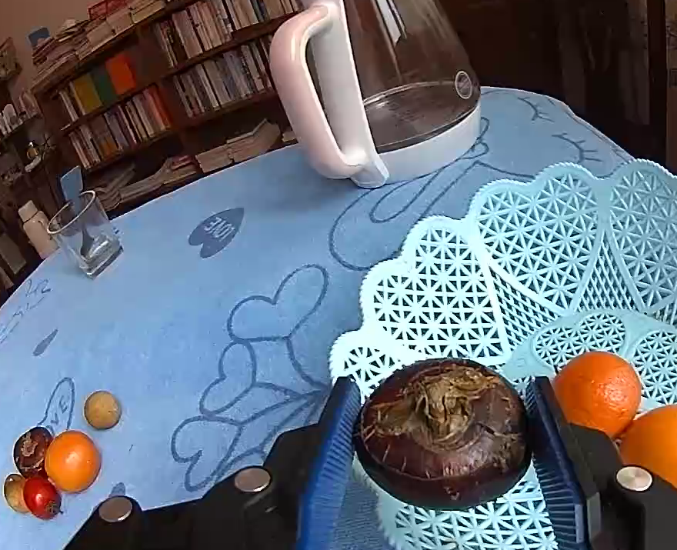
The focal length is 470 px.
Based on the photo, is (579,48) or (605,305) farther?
(579,48)

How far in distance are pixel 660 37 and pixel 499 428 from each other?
42.94 inches

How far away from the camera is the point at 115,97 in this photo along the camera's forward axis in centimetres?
202.4

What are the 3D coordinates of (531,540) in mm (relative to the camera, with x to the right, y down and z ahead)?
(62, 93, 135)

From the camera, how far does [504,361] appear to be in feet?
0.709

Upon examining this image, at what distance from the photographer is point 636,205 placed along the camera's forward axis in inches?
8.10

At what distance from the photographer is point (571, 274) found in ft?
0.738

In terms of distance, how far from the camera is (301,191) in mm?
446

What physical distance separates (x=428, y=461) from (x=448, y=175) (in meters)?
0.305

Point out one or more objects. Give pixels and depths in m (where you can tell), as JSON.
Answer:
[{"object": "glass kettle", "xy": [385, 68]}, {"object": "dark brown round fruit", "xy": [444, 440], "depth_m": 0.099}]

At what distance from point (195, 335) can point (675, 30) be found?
3.657 ft

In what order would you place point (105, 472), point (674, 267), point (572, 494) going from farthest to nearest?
1. point (105, 472)
2. point (674, 267)
3. point (572, 494)

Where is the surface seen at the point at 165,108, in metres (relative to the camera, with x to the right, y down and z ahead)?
(-0.832, -0.750, 1.998)

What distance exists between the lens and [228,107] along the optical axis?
1.919 m

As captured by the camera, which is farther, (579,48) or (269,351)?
(579,48)

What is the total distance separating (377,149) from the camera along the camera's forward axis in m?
0.373

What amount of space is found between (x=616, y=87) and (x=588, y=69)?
0.299ft

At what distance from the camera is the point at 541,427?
9.2 centimetres
